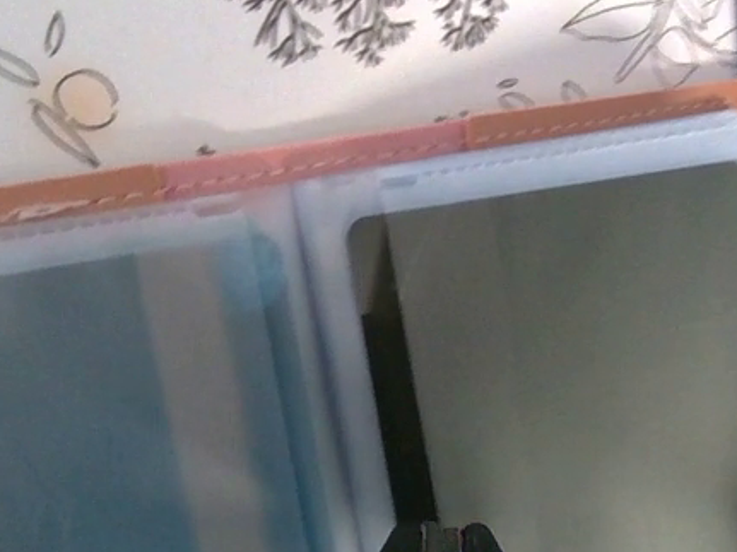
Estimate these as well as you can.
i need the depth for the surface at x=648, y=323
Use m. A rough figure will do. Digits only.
0.10
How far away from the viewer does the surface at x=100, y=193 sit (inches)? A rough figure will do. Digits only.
4
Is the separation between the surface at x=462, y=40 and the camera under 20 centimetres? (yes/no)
Yes.
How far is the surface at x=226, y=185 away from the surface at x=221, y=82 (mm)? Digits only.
15
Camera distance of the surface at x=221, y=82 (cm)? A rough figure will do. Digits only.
10
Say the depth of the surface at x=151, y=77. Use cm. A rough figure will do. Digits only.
10
